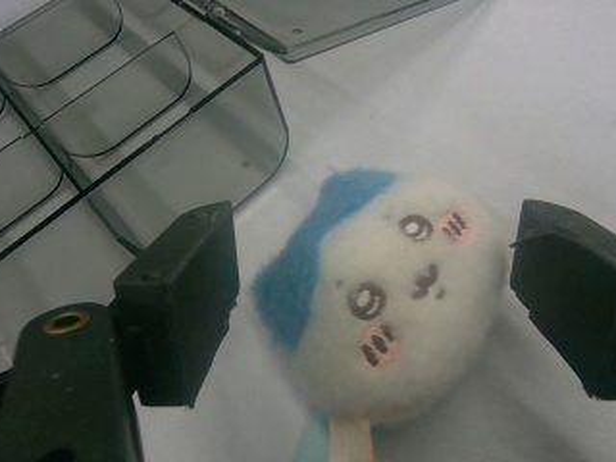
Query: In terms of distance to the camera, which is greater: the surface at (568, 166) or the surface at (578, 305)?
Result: It's the surface at (568, 166).
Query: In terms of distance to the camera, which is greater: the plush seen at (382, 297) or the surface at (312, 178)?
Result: It's the surface at (312, 178).
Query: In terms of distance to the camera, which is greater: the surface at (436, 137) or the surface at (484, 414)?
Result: It's the surface at (436, 137).
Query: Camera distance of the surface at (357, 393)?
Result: It's roughly 93 millimetres from the lens.
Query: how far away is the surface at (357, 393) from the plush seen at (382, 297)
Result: Somewhere around 22 millimetres.
